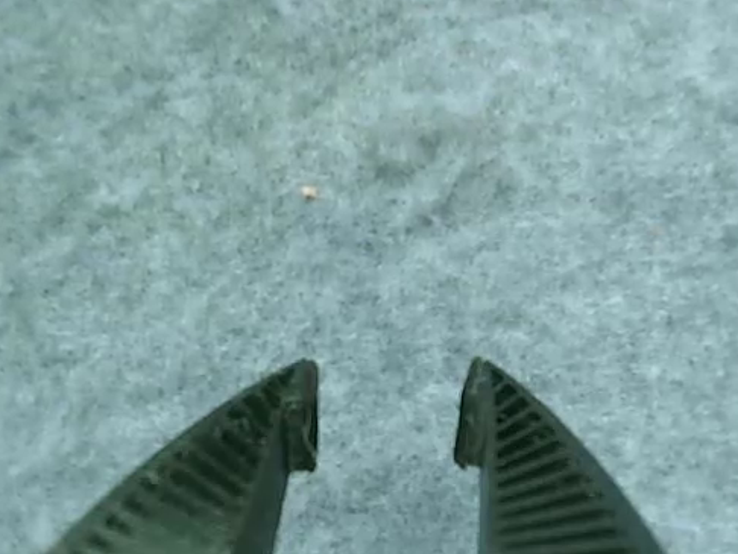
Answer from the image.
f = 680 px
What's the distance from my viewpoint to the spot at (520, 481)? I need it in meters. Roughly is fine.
0.09m.
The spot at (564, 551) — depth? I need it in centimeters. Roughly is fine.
8cm.
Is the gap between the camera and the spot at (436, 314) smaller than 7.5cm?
No.
